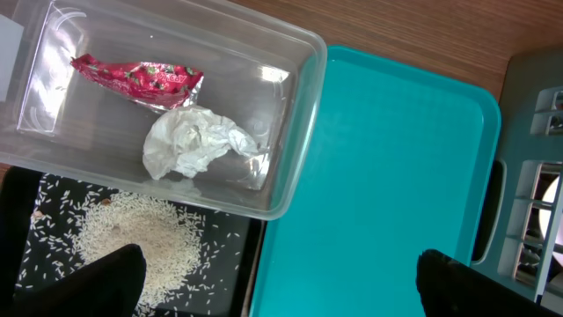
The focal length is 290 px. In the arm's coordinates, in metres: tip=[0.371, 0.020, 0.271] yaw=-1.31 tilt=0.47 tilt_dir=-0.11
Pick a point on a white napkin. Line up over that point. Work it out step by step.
White napkin: pixel (192, 136)
Where the gripper would land: (242, 181)
Offset right in the image ≈ -0.059 m
Offset up in the image ≈ 0.055 m
Image right, in the arm's axes = (cos(yaw), sin(yaw)) = (cos(-1.31), sin(-1.31)) = (0.258, -0.966)
Image up, in the arm's axes = (-sin(yaw), cos(yaw)) = (0.966, 0.258)
Move = offset right × image right + offset up × image up = -0.059 × (0.258, -0.966) + 0.055 × (0.966, 0.258) = (0.038, 0.071) m
New position = tip + move = (0.371, 0.020) + (0.038, 0.071) = (0.409, 0.091) m
Length of the move = √(0.038² + 0.071²) = 0.081 m
Lined up before the move (within 0.02 m)? 0.081 ≥ 0.02, so no
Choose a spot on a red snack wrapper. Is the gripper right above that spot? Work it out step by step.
Red snack wrapper: pixel (161, 86)
Where the gripper would land: (242, 181)
Offset right in the image ≈ -0.095 m
Offset up in the image ≈ 0.112 m
Image right, in the arm's axes = (cos(yaw), sin(yaw)) = (cos(-1.31), sin(-1.31)) = (0.258, -0.966)
Image up, in the arm's axes = (-sin(yaw), cos(yaw)) = (0.966, 0.258)
Move = offset right × image right + offset up × image up = -0.095 × (0.258, -0.966) + 0.112 × (0.966, 0.258) = (0.084, 0.121) m
New position = tip + move = (0.371, 0.020) + (0.084, 0.121) = (0.455, 0.141) m
Length of the move = √(0.084² + 0.121²) = 0.147 m
Lined up (within 0.02 m)? 0.147 ≥ 0.02, so no
